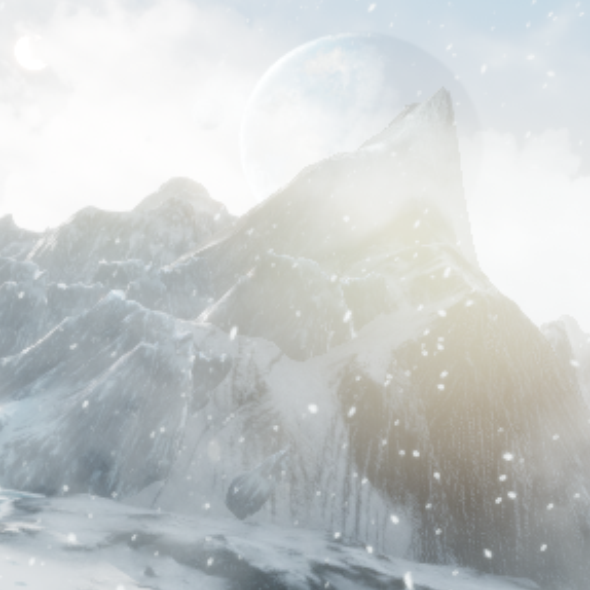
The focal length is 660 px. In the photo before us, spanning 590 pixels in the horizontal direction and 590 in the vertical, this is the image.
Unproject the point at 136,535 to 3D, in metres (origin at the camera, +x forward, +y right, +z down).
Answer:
(14.47, -3.22, 4.79)

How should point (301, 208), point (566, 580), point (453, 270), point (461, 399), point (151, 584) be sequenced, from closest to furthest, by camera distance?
point (151, 584), point (566, 580), point (461, 399), point (453, 270), point (301, 208)

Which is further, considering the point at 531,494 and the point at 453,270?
the point at 453,270

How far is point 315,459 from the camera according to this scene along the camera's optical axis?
22.3m

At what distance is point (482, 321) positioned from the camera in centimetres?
2800

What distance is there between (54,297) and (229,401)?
16.2 meters

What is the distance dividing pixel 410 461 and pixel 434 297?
1217cm

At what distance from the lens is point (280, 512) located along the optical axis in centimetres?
2034

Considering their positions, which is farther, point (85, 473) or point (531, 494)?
point (531, 494)

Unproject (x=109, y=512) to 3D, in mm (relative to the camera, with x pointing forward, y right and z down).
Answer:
(16556, -4329, 4982)

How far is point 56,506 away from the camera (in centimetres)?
1629

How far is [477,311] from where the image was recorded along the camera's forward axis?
2834cm

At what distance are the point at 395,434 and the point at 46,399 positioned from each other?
38.4ft

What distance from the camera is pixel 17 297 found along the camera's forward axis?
33771 mm

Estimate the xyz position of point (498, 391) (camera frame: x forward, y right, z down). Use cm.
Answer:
(2588, 776, 352)

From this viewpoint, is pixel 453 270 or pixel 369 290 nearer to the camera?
pixel 369 290

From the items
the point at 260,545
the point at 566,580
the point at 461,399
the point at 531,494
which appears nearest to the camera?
the point at 260,545

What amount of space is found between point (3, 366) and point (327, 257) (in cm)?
2503

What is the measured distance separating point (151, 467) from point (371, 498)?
691 centimetres

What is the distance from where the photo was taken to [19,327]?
3281cm

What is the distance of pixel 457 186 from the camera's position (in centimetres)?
5444

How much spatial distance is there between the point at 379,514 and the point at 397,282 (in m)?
15.8

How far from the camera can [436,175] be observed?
4889 centimetres
